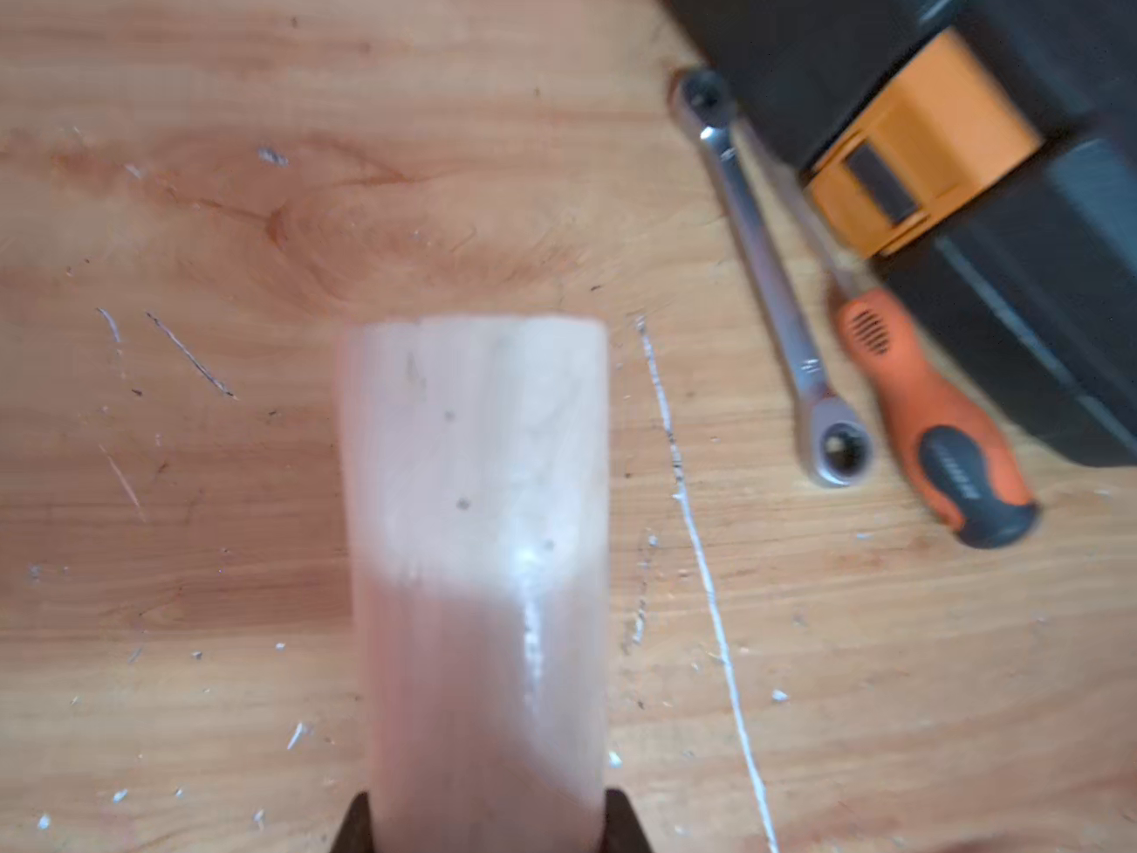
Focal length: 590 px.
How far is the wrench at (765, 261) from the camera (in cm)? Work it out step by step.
Physical size: about 14.2 cm
Edge pixels: (694, 69), (849, 484)
Apparent size = sqrt((849 - 694)^2 + (484 - 69)^2) = 443 px
Distance = focal length * physical size / apparent size = 590 * 14.2 / 443 = 18.9 cm
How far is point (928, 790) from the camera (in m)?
0.182
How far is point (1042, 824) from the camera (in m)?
0.185
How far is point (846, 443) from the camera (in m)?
0.192
